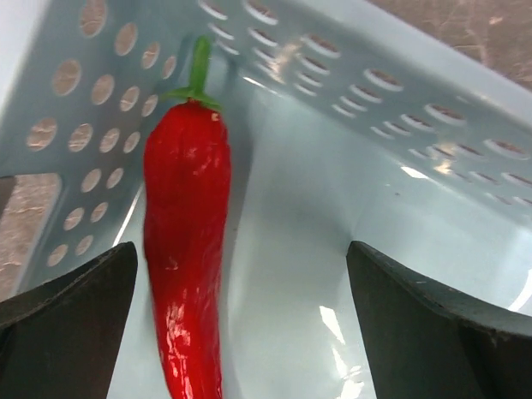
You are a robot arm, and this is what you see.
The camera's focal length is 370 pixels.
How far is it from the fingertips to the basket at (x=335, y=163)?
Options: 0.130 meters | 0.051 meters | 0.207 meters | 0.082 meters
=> 0.051 meters
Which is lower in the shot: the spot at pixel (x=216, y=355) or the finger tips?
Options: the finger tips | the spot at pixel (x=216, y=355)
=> the spot at pixel (x=216, y=355)
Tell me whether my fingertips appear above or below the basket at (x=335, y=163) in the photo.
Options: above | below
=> below
